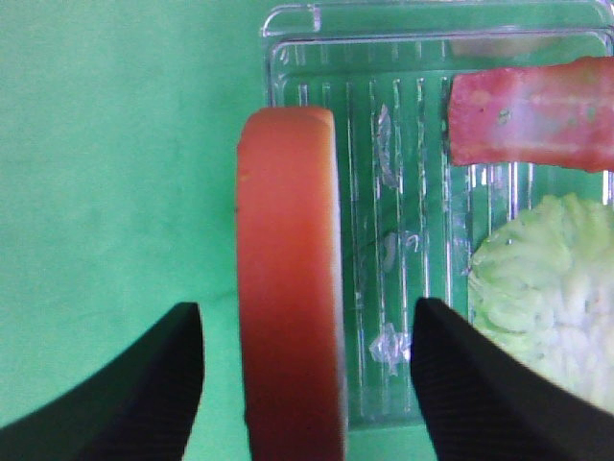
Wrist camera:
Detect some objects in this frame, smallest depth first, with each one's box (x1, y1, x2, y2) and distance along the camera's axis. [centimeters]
green lettuce: [468, 194, 614, 412], 22.1 cm
clear plastic tray: [262, 0, 614, 428], 23.0 cm

